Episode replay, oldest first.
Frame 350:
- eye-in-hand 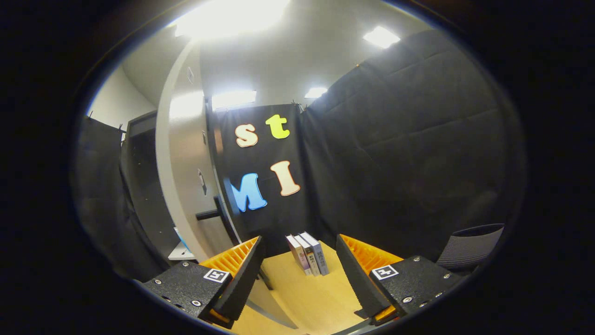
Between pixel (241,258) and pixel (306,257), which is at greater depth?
pixel (306,257)
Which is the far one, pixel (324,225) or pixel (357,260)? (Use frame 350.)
pixel (324,225)
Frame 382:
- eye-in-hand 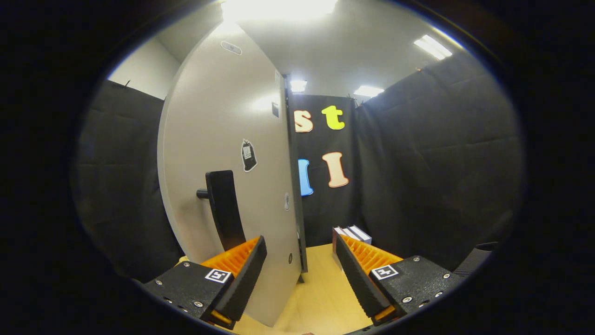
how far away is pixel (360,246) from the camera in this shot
0.112 meters
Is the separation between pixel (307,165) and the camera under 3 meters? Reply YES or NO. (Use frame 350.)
YES
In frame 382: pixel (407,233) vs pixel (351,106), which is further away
pixel (351,106)
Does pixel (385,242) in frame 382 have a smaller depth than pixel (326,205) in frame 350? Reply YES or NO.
YES
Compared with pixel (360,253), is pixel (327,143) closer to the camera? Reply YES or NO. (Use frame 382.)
NO
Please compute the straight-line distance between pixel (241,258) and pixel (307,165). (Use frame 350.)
1.232 meters
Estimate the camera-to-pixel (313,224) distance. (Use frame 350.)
1.220 meters
